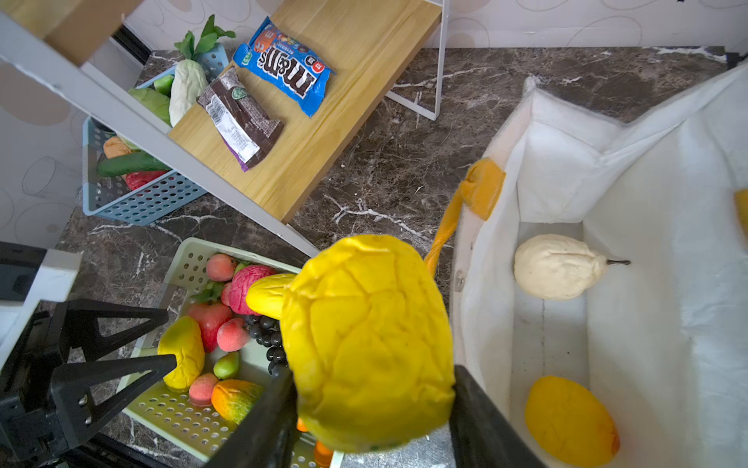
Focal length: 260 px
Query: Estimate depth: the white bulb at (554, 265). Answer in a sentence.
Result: The estimated depth of the white bulb at (554, 265) from the camera is 0.282 metres.
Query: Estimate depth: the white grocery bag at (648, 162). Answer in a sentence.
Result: The estimated depth of the white grocery bag at (648, 162) from the camera is 0.224 metres.
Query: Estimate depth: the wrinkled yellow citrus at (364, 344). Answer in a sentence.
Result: The estimated depth of the wrinkled yellow citrus at (364, 344) from the camera is 0.076 metres.
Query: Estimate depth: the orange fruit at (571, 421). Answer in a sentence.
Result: The estimated depth of the orange fruit at (571, 421) from the camera is 0.245 metres.
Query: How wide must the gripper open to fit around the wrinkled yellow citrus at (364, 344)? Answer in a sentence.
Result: The physical width of the wrinkled yellow citrus at (364, 344) comes out to 0.051 metres.
